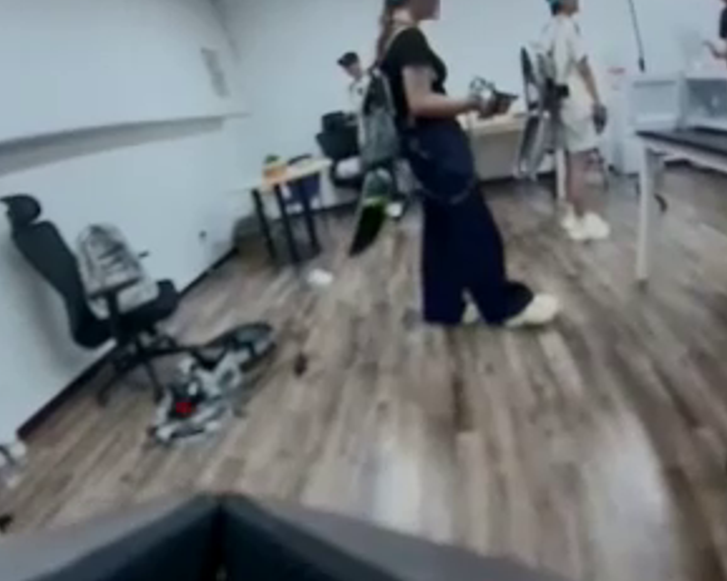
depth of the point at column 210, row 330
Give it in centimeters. 225.1
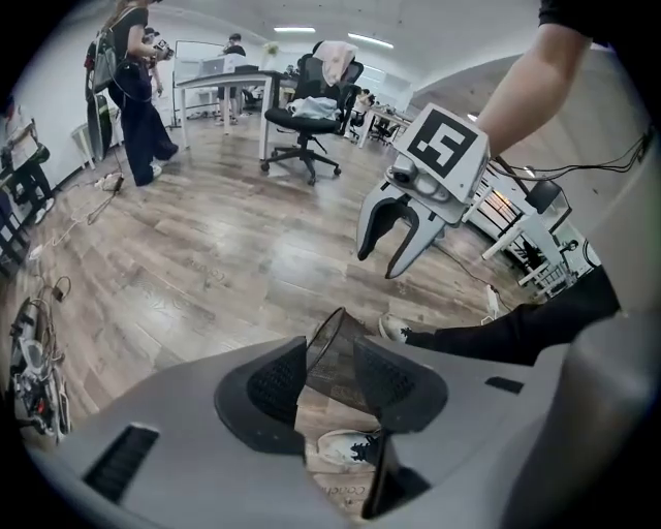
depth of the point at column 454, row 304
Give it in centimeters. 74.7
